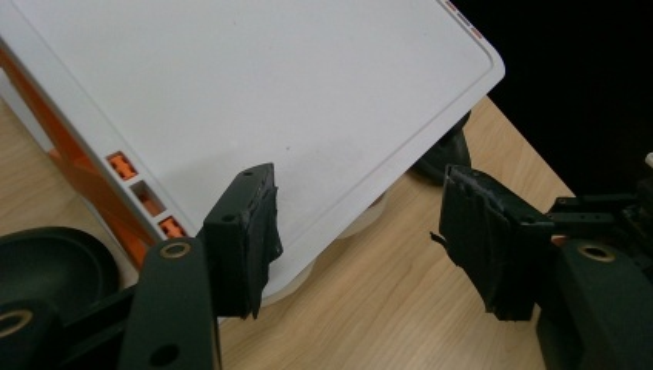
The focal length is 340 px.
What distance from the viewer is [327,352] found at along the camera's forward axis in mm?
270

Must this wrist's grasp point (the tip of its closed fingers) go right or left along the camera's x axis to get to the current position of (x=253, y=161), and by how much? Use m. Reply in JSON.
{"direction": "left", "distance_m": 0.038}

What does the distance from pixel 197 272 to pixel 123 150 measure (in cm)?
6.8

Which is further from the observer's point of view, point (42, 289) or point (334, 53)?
point (42, 289)

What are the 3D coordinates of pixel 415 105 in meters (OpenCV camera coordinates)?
(0.047, -0.042, 0.177)

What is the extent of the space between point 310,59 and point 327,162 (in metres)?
0.057

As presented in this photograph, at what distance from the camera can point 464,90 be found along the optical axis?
201 millimetres

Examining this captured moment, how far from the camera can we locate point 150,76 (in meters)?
0.125

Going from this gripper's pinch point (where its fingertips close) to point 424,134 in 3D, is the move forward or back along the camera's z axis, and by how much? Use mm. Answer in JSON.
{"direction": "forward", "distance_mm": 56}

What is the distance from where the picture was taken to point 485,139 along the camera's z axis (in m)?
0.483

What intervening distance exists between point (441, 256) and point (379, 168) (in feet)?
0.809

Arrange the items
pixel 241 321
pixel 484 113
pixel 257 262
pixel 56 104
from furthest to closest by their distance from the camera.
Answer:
pixel 484 113 → pixel 241 321 → pixel 56 104 → pixel 257 262

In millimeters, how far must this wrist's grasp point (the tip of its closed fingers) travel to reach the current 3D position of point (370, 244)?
228

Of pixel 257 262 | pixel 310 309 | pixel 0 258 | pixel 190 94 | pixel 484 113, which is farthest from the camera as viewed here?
pixel 484 113

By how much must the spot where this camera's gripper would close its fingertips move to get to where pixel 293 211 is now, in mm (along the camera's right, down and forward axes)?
(-22, 8, 14)

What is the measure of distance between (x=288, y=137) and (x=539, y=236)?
9.7 cm

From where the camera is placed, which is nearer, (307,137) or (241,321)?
(307,137)

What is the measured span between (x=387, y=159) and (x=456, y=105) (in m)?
0.068

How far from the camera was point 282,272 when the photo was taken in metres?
0.097

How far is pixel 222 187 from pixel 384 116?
88mm

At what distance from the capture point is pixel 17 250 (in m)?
0.202

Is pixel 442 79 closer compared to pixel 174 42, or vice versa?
pixel 174 42

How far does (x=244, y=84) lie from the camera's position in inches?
5.58

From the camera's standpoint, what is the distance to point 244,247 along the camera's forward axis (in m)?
0.072

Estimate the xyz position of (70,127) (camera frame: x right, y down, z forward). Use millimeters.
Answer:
(-83, -19, 107)

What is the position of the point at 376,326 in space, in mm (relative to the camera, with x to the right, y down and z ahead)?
(44, 125, 296)

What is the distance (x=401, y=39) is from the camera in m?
0.199
